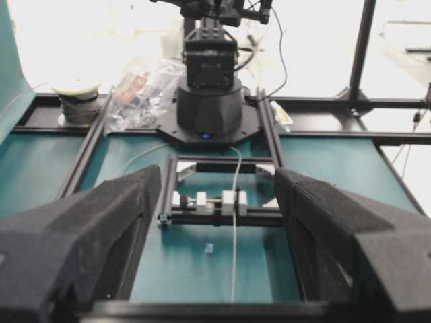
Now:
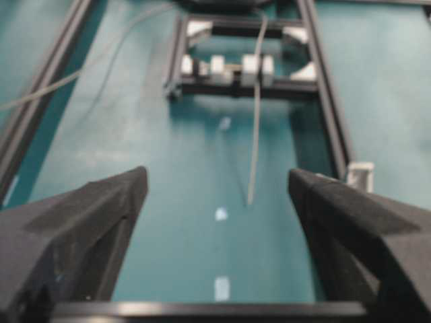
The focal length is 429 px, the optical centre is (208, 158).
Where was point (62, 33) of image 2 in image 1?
[71, 174]
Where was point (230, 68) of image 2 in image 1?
[212, 201]
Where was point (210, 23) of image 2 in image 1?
[195, 160]
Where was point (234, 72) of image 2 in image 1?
[215, 203]
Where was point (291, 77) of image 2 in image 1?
[263, 207]
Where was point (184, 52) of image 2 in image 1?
[173, 187]
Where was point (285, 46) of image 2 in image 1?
[258, 179]
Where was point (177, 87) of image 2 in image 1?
[168, 218]
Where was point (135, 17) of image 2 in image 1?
[132, 157]
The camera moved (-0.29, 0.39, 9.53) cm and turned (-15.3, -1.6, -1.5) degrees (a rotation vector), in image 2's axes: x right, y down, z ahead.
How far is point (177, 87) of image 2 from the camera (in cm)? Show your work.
Match in image 1: (168, 218)
Lens distortion: small
Without the rotation = (168, 218) rotated by (15.3, 1.6, 1.5) degrees = (180, 102)
Parallax in y = 102 − 87 = 15 px
Pixels from centre = 102 − 158 = -56 px
Depth = (focal length × move down − pixels from centre × move ahead) / parallax = (429 × 0.39 − (-56) × 9.53) / 15 = (167.31 − (-533.68)) / 15 = 700.99 / 15 = 46.7 cm
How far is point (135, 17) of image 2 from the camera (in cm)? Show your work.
Match in image 1: (132, 157)
Lens distortion: small
Without the rotation = (132, 157) rotated by (15.3, 1.6, 1.5) degrees = (143, 38)
Parallax in y = 38 − 17 = 21 px
Pixels from centre = 38 − 158 = -120 px
Depth = (focal length × move down − pixels from centre × move ahead) / parallax = (429 × 0.39 − (-120) × 9.53) / 21 = (167.31 − (-1143.6)) / 21 = 1310.91 / 21 = 62.4 cm
